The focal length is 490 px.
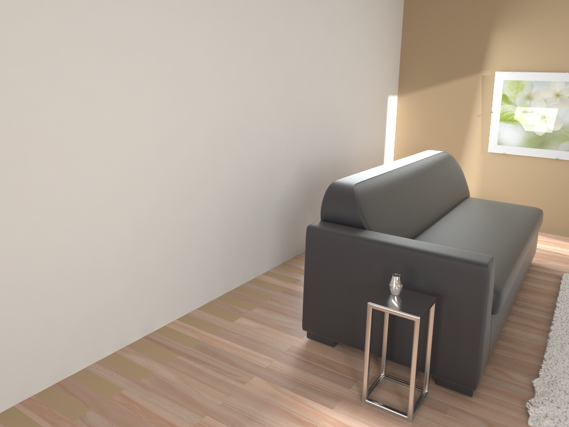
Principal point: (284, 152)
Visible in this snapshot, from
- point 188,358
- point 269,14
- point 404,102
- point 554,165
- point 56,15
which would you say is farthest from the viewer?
point 404,102

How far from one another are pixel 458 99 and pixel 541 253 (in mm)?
1754

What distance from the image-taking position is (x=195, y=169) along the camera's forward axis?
9.36 feet

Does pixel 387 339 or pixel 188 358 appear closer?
pixel 387 339

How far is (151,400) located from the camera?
2.13 metres

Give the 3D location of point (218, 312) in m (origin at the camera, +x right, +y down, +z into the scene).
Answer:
(-0.40, 0.96, 2.96)

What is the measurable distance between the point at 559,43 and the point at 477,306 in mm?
3473

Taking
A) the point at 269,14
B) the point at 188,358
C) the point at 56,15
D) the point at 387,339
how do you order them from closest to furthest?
the point at 56,15 → the point at 387,339 → the point at 188,358 → the point at 269,14

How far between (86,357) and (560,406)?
2174mm

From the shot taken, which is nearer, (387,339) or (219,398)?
(219,398)

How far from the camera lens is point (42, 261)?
211cm

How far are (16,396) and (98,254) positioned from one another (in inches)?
25.7

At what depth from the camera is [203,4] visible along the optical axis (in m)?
2.76

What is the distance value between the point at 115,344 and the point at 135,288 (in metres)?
0.28

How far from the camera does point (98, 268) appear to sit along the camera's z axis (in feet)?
7.73

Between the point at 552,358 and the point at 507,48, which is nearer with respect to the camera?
the point at 552,358

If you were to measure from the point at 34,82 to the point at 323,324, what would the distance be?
1800mm

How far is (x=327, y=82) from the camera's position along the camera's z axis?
161 inches

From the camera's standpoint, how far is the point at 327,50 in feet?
13.2

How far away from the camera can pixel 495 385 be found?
2330 millimetres

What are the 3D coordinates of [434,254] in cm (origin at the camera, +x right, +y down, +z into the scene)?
(68, 46, 221)

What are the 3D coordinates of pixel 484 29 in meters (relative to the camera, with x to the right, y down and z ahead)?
(2.02, -1.25, 4.94)

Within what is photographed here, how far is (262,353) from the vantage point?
2.53 metres
